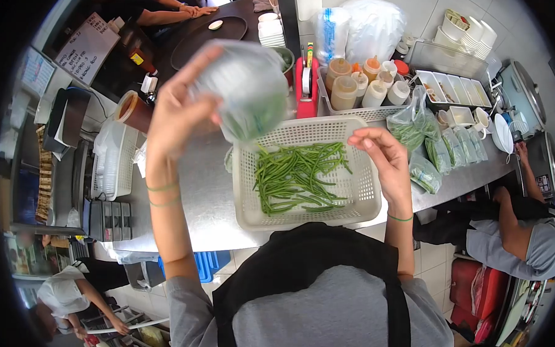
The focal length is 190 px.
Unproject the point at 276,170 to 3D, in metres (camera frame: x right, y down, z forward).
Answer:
(-0.004, -0.009, 0.529)

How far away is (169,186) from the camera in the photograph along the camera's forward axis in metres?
0.220

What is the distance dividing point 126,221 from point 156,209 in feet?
2.123

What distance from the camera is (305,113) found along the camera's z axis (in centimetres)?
52.4

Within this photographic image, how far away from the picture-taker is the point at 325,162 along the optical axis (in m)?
0.531

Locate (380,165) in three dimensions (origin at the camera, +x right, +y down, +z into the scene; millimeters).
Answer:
(143, -13, 236)

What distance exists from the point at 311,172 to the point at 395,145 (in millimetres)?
307

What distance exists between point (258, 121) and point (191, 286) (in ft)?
0.926

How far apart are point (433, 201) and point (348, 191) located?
1.038ft

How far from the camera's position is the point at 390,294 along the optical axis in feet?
0.518

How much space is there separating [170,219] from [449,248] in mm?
2074

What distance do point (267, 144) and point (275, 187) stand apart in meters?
0.124

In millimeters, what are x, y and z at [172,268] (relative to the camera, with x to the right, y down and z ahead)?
(-189, 162, 265)

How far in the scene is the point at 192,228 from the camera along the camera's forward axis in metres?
0.574

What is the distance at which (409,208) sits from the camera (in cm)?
23.7

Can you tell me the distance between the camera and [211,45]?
0.565 feet

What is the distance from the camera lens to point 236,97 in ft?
0.769

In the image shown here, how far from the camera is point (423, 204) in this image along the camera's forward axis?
46.4 centimetres
